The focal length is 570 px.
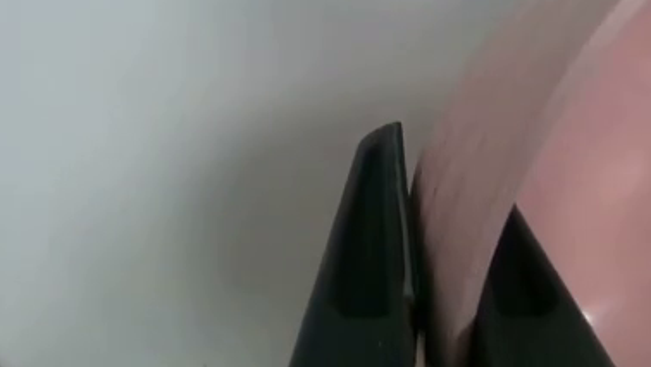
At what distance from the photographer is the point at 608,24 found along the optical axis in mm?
65

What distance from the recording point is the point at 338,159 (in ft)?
0.605

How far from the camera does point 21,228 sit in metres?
0.172

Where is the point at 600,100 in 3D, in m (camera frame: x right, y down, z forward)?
(0.069, -0.021, 0.135)

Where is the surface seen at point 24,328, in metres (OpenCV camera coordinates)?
(-0.085, 0.041, 0.168)

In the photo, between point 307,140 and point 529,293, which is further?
point 307,140

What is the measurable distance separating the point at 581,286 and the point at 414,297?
0.092 metres

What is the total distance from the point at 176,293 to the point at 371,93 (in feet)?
0.290

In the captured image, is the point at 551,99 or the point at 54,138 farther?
the point at 54,138

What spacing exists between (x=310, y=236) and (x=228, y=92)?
0.053 m

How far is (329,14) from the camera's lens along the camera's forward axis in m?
0.191

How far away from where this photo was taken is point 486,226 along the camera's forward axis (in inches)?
2.75

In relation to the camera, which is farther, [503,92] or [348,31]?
[348,31]

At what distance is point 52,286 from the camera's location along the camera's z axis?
0.170 meters

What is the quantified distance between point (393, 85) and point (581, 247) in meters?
0.081

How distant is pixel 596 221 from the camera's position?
0.485 ft

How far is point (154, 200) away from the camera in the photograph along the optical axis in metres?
0.177

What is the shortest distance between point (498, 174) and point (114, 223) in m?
0.135

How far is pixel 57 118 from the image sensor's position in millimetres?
177

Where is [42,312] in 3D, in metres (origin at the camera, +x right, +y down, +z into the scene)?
(-0.081, 0.037, 0.169)

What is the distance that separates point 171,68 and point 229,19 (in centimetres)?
2.5
